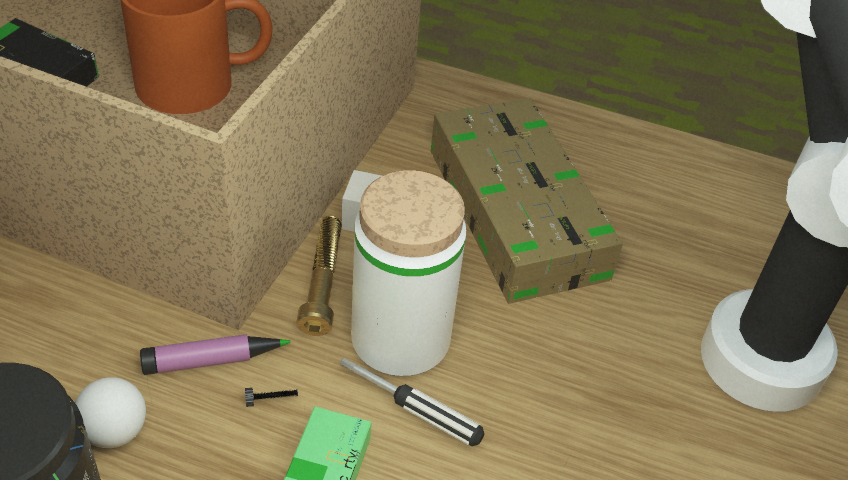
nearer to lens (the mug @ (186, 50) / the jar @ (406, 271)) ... The jar
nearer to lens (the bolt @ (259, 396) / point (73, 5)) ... The bolt @ (259, 396)
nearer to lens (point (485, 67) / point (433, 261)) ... Point (433, 261)
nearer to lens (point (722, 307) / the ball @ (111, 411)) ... The ball @ (111, 411)
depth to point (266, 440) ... 65.6 cm
